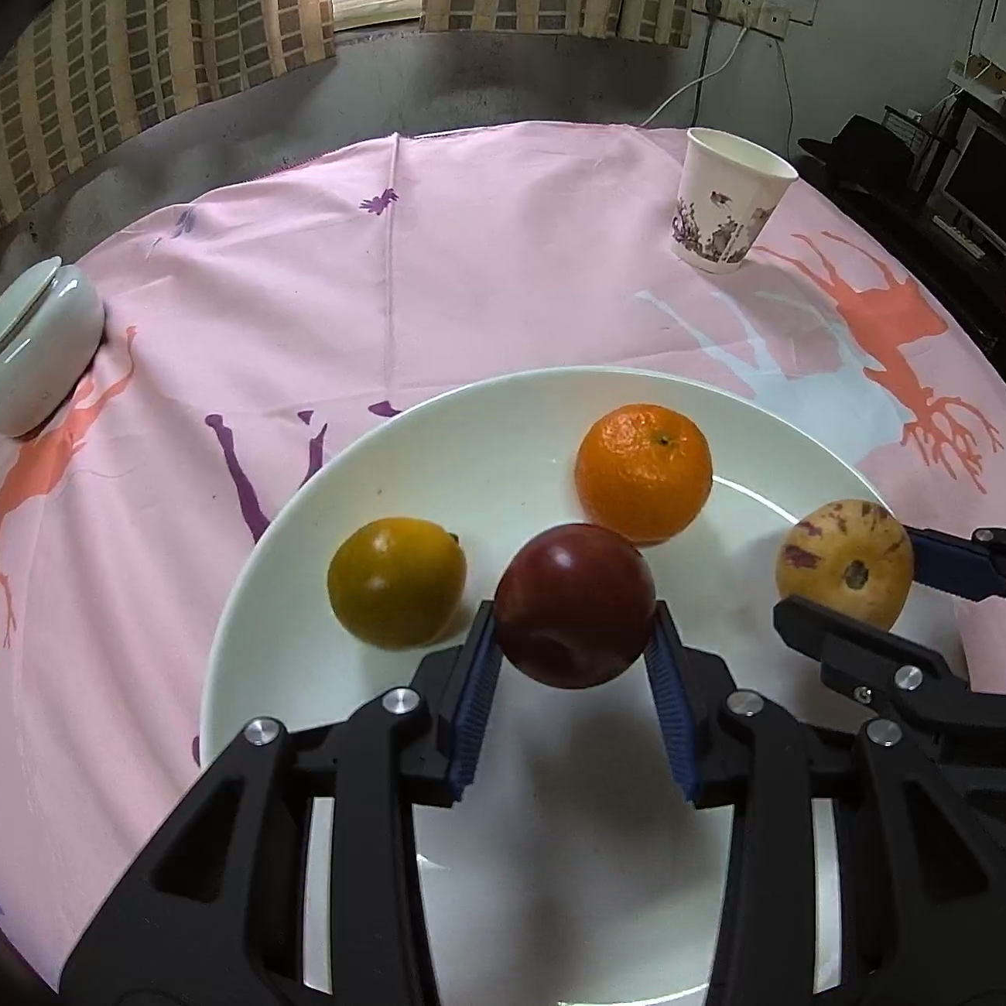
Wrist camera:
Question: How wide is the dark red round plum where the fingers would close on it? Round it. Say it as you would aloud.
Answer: four centimetres

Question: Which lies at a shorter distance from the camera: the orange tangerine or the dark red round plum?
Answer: the dark red round plum

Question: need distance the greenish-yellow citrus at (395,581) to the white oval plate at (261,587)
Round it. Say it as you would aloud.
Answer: five centimetres

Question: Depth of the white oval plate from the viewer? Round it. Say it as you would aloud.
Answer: twelve centimetres

